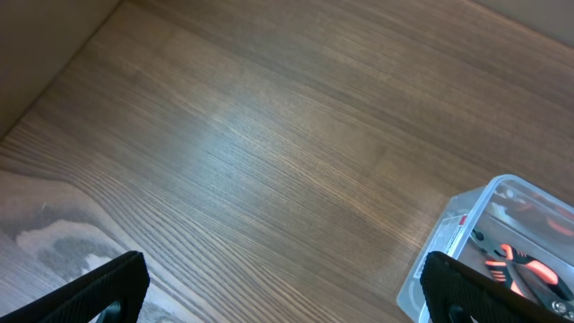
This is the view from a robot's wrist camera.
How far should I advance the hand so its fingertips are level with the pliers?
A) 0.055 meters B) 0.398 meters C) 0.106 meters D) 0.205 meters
D) 0.205 meters
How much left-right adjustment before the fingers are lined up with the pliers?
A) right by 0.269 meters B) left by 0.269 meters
A) right by 0.269 meters
